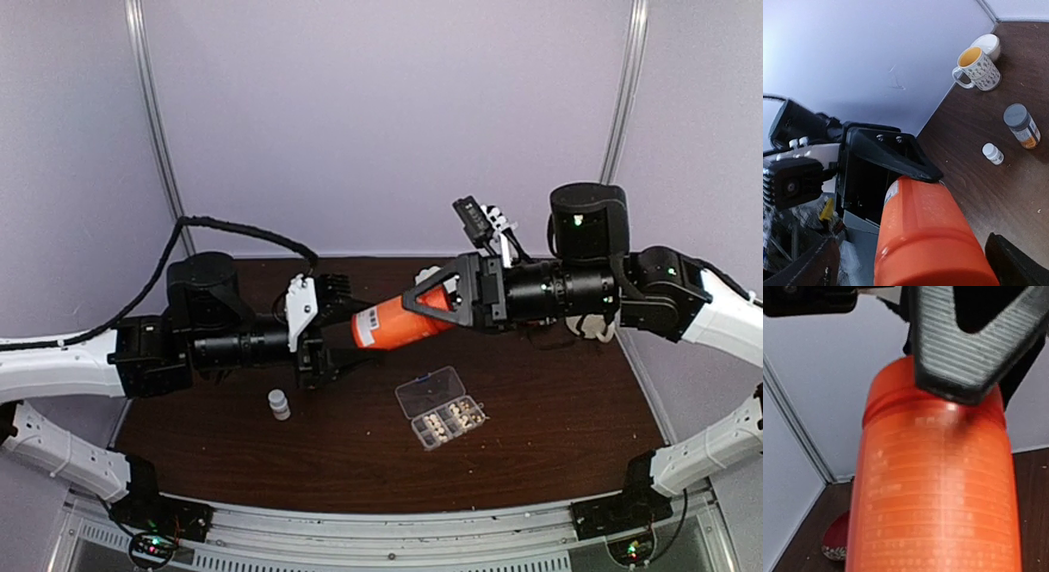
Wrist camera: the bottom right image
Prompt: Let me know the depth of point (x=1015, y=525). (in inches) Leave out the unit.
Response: 3.4

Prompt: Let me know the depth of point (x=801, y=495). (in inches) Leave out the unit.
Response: 34.4

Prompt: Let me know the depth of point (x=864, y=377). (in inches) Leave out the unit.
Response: 30.9

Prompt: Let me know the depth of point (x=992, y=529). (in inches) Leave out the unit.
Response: 3.0

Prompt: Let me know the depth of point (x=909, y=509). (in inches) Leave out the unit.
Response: 3.1

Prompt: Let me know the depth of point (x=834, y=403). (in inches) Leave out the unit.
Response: 33.6

